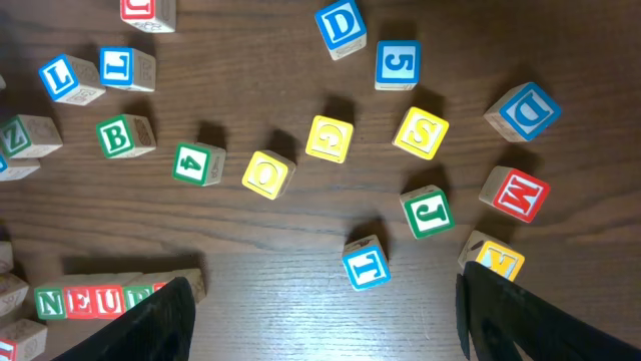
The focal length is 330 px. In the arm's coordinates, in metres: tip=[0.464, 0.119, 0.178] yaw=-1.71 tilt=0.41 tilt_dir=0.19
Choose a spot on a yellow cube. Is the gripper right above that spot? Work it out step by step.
Yellow cube: at (331, 133)
Going straight down, the gripper lands at: (349, 210)
Offset right in the image ≈ -0.012 m
Offset up in the image ≈ 0.062 m
Image right, in the arm's axes = (cos(yaw), sin(yaw)) = (cos(-1.71), sin(-1.71)) = (-0.139, -0.990)
Image up, in the arm's axes = (-sin(yaw), cos(yaw)) = (0.990, -0.139)
Move = offset right × image right + offset up × image up = -0.012 × (-0.139, -0.990) + 0.062 × (0.990, -0.139) = (0.063, 0.003) m
New position = tip + move = (0.464, 0.119) + (0.063, 0.003) = (0.527, 0.122) m
Distance to move = √(0.063² + 0.003²) = 0.063 m
Lined up (within 0.02 m)? 0.063 ≥ 0.02, so no
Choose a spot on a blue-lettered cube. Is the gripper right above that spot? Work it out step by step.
Blue-lettered cube: at (339, 20)
Going straight down, the gripper lands at: (349, 210)
Offset right in the image ≈ -0.006 m
Offset up in the image ≈ 0.144 m
Image right, in the arm's axes = (cos(yaw), sin(yaw)) = (cos(-1.71), sin(-1.71)) = (-0.139, -0.990)
Image up, in the arm's axes = (-sin(yaw), cos(yaw)) = (0.990, -0.139)
Move = offset right × image right + offset up × image up = -0.006 × (-0.139, -0.990) + 0.144 × (0.990, -0.139) = (0.143, -0.014) m
New position = tip + move = (0.464, 0.119) + (0.143, -0.014) = (0.607, 0.105) m
Distance to move = √(0.143² + (-0.014)²) = 0.144 m
Lined up (within 0.02 m)? 0.144 ≥ 0.02, so no
